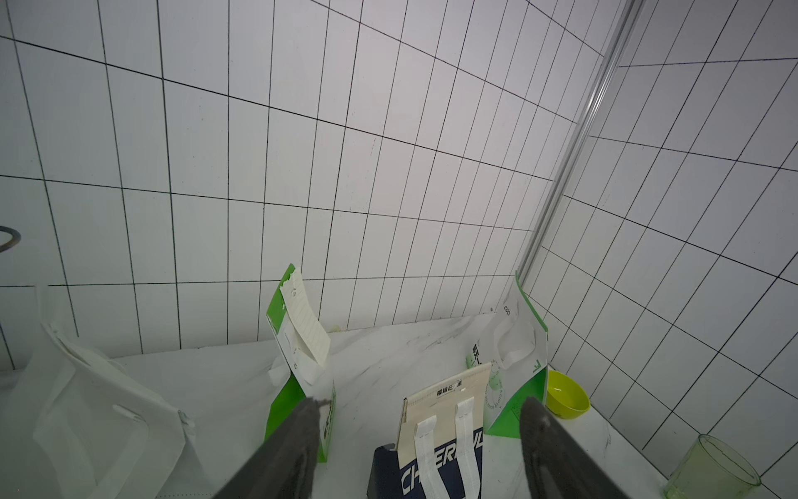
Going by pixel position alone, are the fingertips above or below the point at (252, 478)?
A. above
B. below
A
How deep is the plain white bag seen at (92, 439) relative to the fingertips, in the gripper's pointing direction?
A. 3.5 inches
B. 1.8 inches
A
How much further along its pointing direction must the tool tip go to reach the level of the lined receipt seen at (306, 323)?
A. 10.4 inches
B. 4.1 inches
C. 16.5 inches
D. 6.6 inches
A
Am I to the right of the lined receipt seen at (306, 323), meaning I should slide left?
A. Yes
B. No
A
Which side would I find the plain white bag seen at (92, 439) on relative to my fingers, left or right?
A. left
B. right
A
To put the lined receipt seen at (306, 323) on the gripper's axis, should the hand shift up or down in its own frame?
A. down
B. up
A
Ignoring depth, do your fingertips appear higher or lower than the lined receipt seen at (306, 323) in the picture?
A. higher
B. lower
B
